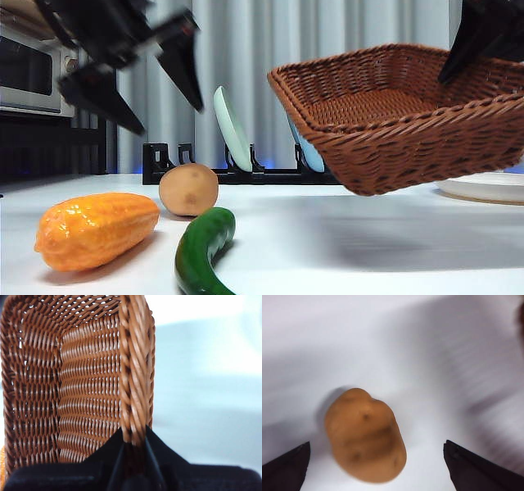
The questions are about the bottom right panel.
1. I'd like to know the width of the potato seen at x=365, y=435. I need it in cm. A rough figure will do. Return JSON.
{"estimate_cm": 7}
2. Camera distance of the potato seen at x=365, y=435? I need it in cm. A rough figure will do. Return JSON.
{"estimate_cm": 19}
